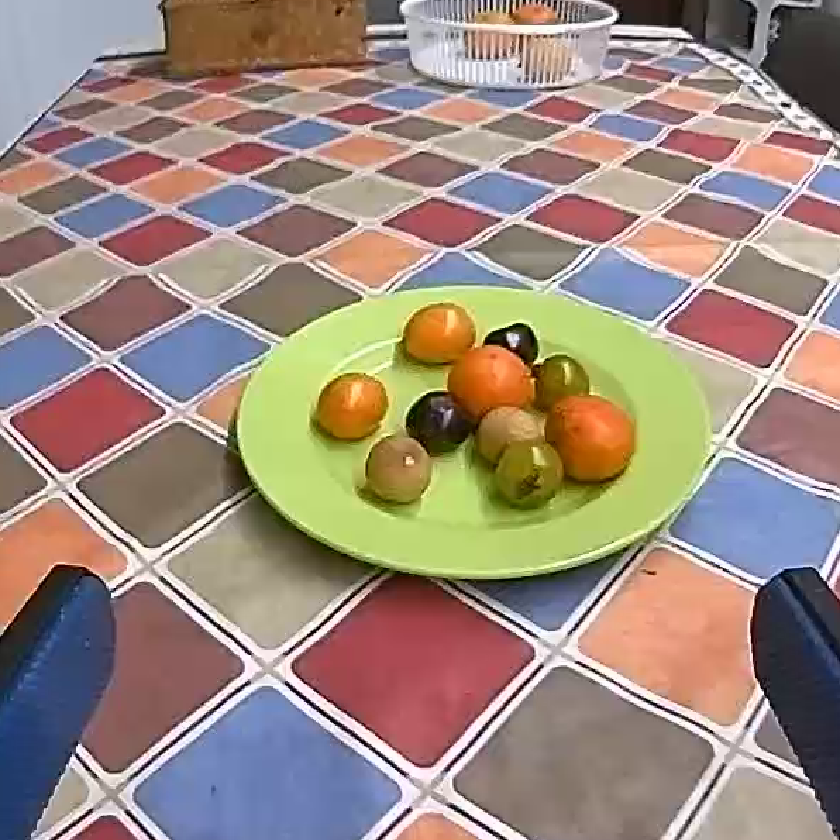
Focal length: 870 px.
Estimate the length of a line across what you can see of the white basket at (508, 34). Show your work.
Physical span ~ 23.6 cm
Edges: (405, 38), (610, 38)
Apparent span = 610 - 405 = 205 px
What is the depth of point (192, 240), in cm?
61.1
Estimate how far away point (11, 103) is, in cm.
189.7
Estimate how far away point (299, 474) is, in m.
0.37
